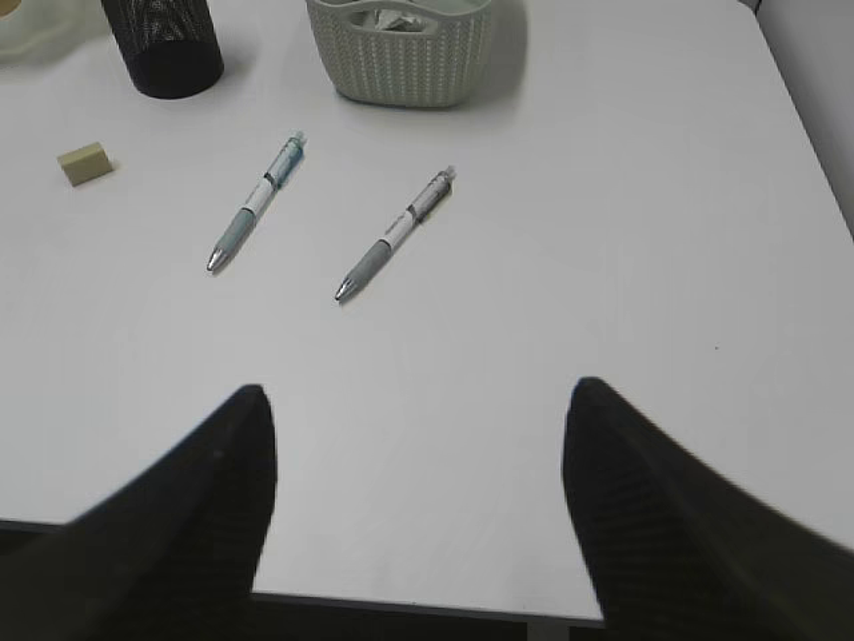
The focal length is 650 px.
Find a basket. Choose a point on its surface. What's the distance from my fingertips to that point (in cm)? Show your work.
Where the fingertips would meet: at (423, 433), depth ≈ 12.1 cm
Basket: at (431, 67), depth ≈ 50.1 cm
Forward = object depth - fingertip depth = 50.1 - 12.1 = 38.0 cm
Right of the fingertips ≈ 0.2 cm
Down from the fingertips ≈ -20.0 cm
Straight-line distance = √(forward² + right² + down²) = √(38.0² + 0.2² + (-20.0)²) = 42.9 cm
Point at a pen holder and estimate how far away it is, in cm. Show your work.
Location: (167, 43)
Opposite edges: (123, 54), (213, 28)
Span in the image = √((213 - 123)² + (54 - 28)²) = 94 px
Physical span ≈ 7.3 cm
Depth = focal length × physical span / span in the image = 650 × 7.3 / 94 = 50.5 cm
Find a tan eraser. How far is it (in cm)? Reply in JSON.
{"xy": [84, 163], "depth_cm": 47.8}
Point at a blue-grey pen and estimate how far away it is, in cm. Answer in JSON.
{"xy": [244, 221], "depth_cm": 45.2}
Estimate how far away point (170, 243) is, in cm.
44.9
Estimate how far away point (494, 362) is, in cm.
39.2
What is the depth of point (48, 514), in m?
0.34
